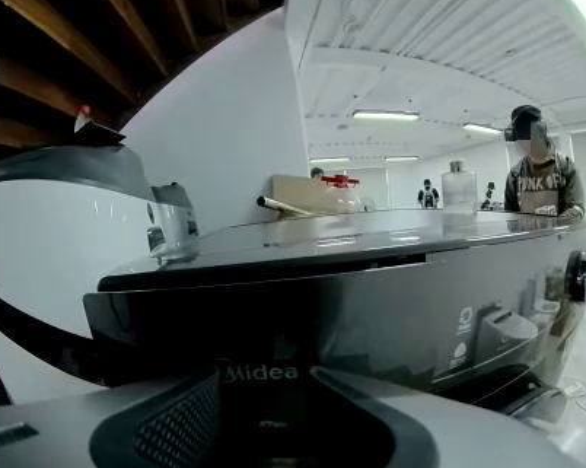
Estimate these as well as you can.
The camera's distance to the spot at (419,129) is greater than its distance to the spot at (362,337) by 4.17 m.
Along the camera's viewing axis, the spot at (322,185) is 1.58 m out.
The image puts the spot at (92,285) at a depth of 0.25 m.
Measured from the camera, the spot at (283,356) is 0.09 m away.
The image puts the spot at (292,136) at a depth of 1.54 m.
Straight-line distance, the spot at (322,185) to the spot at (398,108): 3.28 m.
